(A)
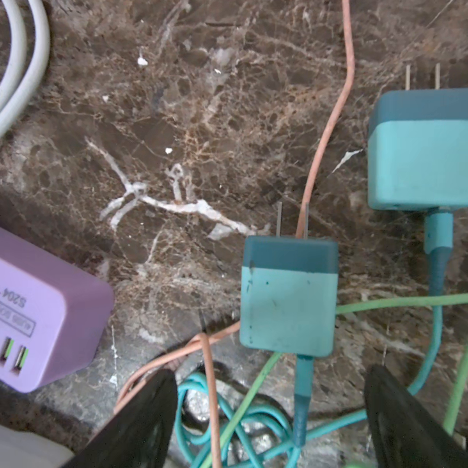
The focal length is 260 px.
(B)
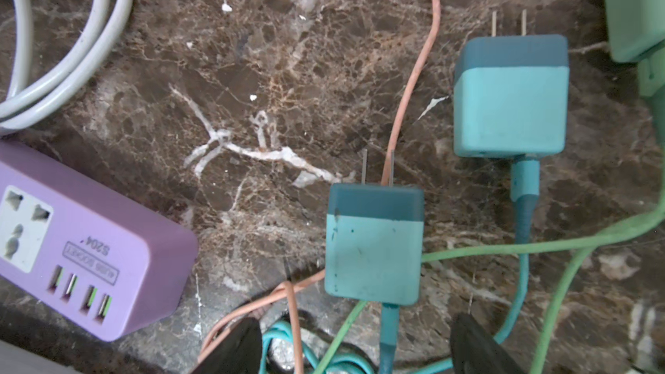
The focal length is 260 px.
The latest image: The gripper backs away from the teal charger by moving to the left.
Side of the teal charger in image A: right.
